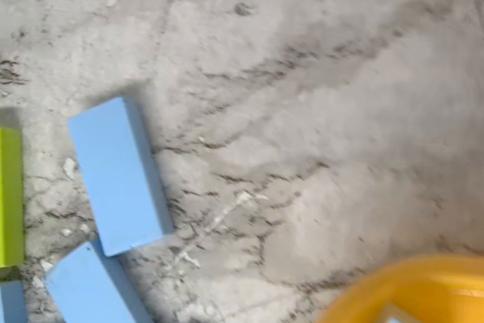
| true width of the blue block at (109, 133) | 3 cm. |
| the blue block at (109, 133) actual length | 6 cm. |
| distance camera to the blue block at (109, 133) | 21 cm. |
